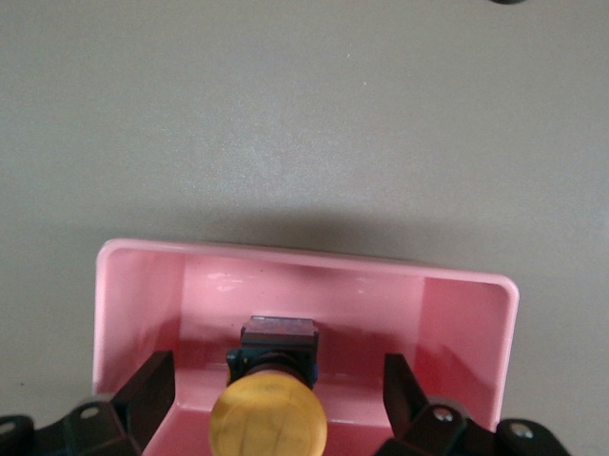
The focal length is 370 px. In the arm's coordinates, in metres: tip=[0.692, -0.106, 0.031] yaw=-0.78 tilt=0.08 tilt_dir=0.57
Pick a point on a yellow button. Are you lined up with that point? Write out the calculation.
Yellow button: at (267, 415)
Where the gripper would land: (282, 363)
Offset right in the image ≈ -0.002 m
Offset up in the image ≈ 0.002 m
Image right, in the arm's axes = (cos(yaw), sin(yaw)) = (cos(-0.78), sin(-0.78)) = (0.711, -0.703)
Image up, in the arm's axes = (-sin(yaw), cos(yaw)) = (0.703, 0.711)
Move = offset right × image right + offset up × image up = -0.002 × (0.711, -0.703) + 0.002 × (0.703, 0.711) = (0.000, 0.003) m
Target = tip + move = (0.692, -0.106) + (0.000, 0.003) = (0.692, -0.103) m
Distance to move = √(0.000² + 0.003²) = 0.003 m
Lined up (within 0.02 m)? 0.003 < 0.02, so yes
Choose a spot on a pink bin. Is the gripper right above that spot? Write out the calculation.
Pink bin: at (183, 298)
Where the gripper would land: (282, 363)
Offset right in the image ≈ -0.053 m
Offset up in the image ≈ 0.022 m
Image right, in the arm's axes = (cos(yaw), sin(yaw)) = (cos(-0.78), sin(-0.78)) = (0.711, -0.703)
Image up, in the arm's axes = (-sin(yaw), cos(yaw)) = (0.703, 0.711)
Move = offset right × image right + offset up × image up = -0.053 × (0.711, -0.703) + 0.022 × (0.703, 0.711) = (-0.022, 0.053) m
Target = tip + move = (0.692, -0.106) + (-0.022, 0.053) = (0.670, -0.053) m
Distance to move = √((-0.022)² + 0.053²) = 0.057 m
Lined up (within 0.02 m)? 0.057 ≥ 0.02, so no
